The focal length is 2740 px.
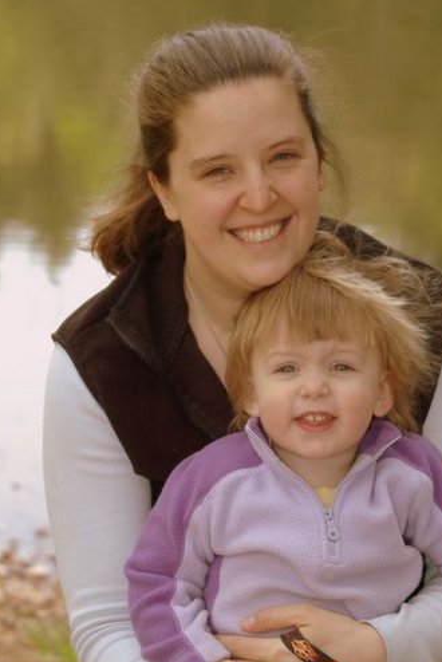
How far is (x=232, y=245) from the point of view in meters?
4.04

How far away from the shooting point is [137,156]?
175 inches

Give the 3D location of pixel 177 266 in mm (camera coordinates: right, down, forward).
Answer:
(-70, -104, 4388)

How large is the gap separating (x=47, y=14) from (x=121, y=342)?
61.5 ft

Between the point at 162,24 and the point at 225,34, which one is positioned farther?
the point at 162,24

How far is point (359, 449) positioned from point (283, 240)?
33cm

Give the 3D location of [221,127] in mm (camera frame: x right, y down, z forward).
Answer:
(1, -296, 4005)

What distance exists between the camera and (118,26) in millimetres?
21510

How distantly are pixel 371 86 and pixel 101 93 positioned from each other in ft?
6.34

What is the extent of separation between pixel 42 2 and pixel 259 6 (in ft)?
8.03

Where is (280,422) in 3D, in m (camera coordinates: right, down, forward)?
(0.08, 0.13, 3.83)

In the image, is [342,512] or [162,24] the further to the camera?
[162,24]

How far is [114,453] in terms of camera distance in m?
4.19

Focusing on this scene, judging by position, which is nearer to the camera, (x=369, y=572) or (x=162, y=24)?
(x=369, y=572)

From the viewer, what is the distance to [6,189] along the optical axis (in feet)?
49.0

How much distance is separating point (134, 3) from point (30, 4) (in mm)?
1132

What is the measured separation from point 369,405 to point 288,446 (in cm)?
13

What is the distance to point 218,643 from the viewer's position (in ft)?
12.3

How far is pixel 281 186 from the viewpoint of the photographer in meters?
4.00

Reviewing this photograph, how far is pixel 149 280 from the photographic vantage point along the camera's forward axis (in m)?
4.41

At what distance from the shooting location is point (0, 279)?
1223 centimetres
